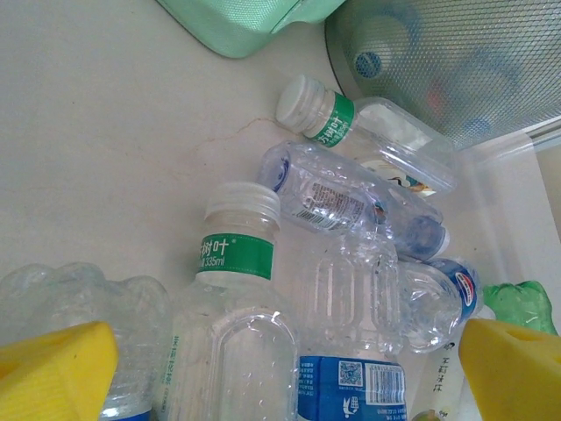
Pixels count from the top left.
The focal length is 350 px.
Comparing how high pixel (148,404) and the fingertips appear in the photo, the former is lower.
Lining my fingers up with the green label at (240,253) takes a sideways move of 2.1 cm to the left.
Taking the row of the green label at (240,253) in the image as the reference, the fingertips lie below it.
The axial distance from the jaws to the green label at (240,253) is 6.6 cm.
